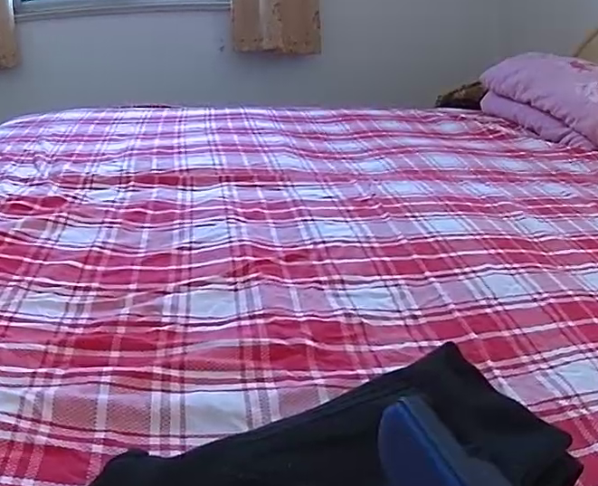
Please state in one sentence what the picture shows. The picture shows a plaid-covered bed with a dark garment in the foreground and folded pink bedding at the far right.
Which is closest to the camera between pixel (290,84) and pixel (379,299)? pixel (379,299)
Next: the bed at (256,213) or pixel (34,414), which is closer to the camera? pixel (34,414)
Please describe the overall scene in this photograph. The photograph shows a bedroom with a bed covered by a red, pink and white plaid sheet. A dark garment lies in the foreground beside a blue object at the lower edge, and folded pink bedding rests at the far right. Behind the bed are a pale wall, part of a window and light brown curtains.
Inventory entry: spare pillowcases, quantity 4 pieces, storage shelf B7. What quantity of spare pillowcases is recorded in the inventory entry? 4 pieces.
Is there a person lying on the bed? No, there is not.
